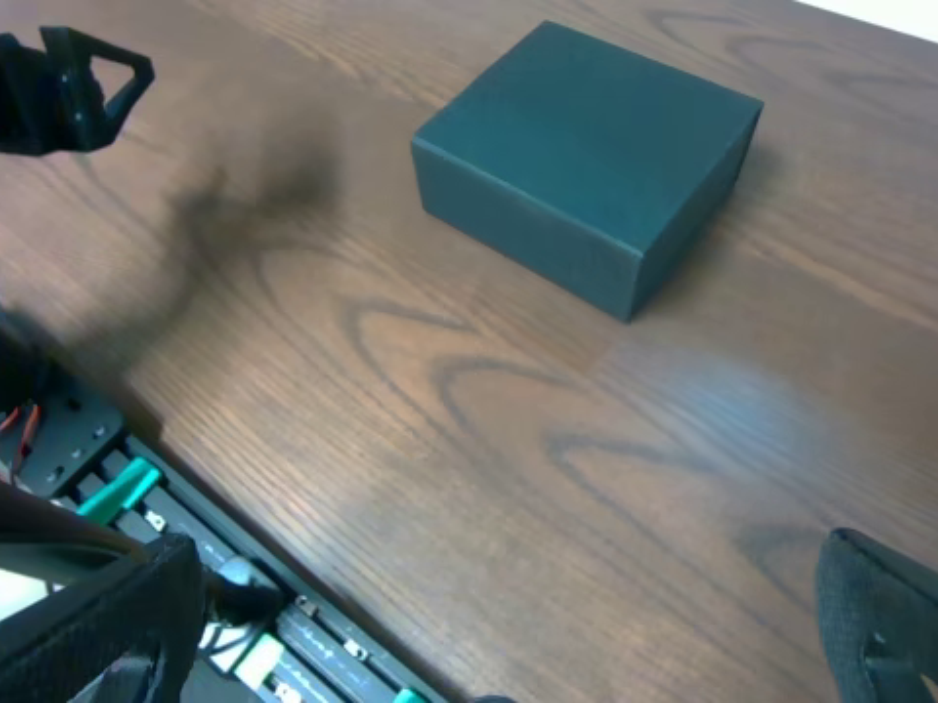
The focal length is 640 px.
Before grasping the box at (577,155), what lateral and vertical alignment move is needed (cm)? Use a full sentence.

To aim the arm at the box, jog it 5.2 cm right and 0.9 cm up.

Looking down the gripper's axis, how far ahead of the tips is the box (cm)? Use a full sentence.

The approach-axis offset between the TCP and the box is 39.7 cm.

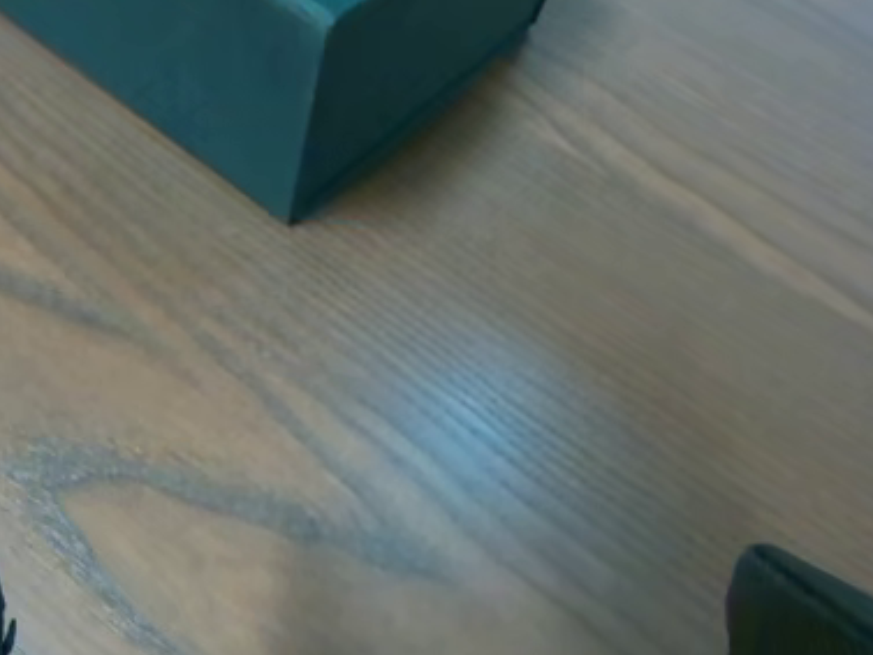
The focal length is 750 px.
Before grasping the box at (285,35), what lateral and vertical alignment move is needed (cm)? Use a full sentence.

To aim the arm at the box, jog it 1.9 cm left and 6.0 cm up.

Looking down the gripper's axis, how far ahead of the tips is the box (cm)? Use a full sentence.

The approach-axis offset between the TCP and the box is 14.4 cm.

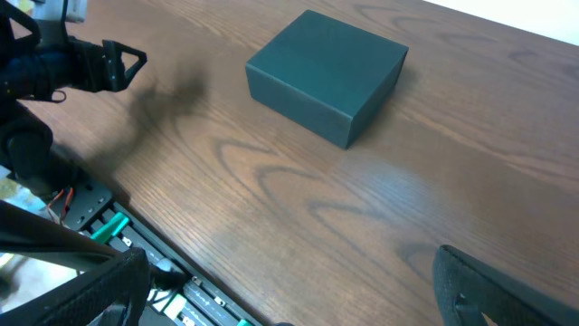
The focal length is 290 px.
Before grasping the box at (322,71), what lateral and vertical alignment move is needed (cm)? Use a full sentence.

To aim the arm at the box, jog it 5.2 cm right and 0.9 cm up.

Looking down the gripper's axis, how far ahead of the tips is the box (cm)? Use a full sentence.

The approach-axis offset between the TCP and the box is 39.7 cm.

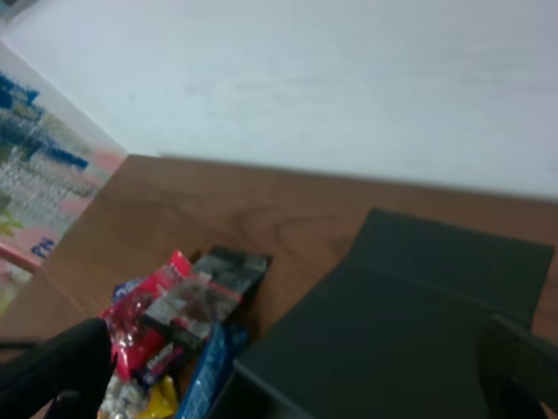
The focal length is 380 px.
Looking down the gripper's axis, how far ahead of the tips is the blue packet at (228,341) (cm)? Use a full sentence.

The approach-axis offset between the TCP and the blue packet at (228,341) is 25.9 cm.

